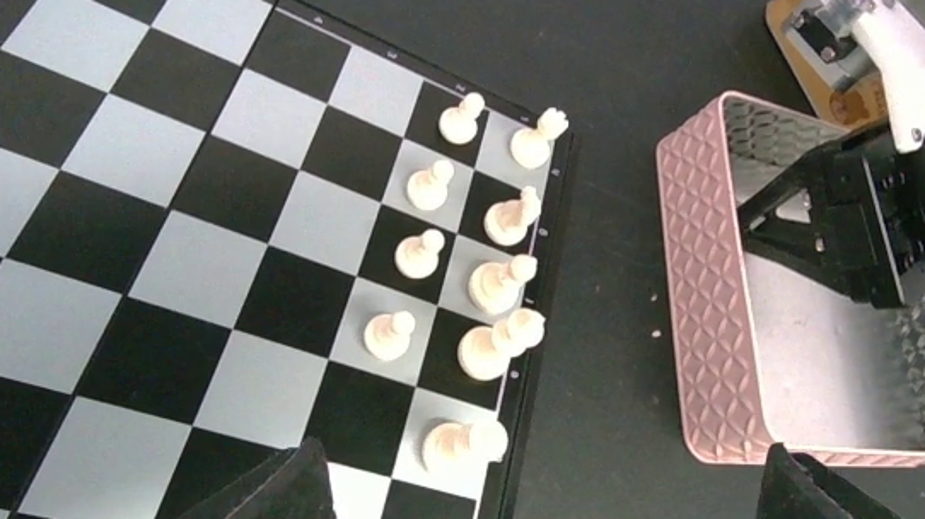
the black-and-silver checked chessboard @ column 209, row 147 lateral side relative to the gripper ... Left
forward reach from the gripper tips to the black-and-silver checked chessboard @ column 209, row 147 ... 0.150 m
